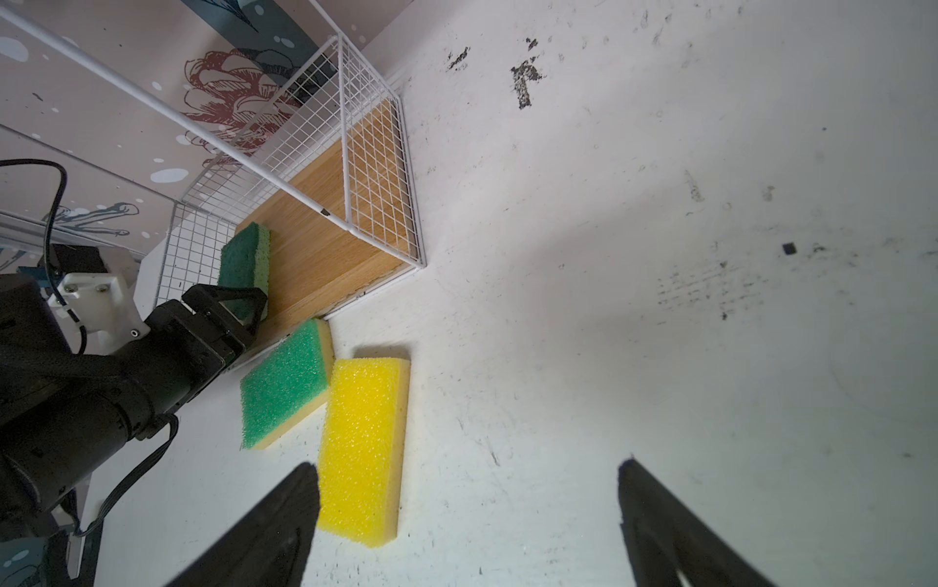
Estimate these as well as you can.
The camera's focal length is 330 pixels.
Does the yellow sponge near column 366, row 410 or the green sponge near column 285, row 386 sit farther from the camera?
The green sponge

What's the end-to-end length of the green sponge near column 285, row 386, in centimetres?
Approx. 12.1 centimeters

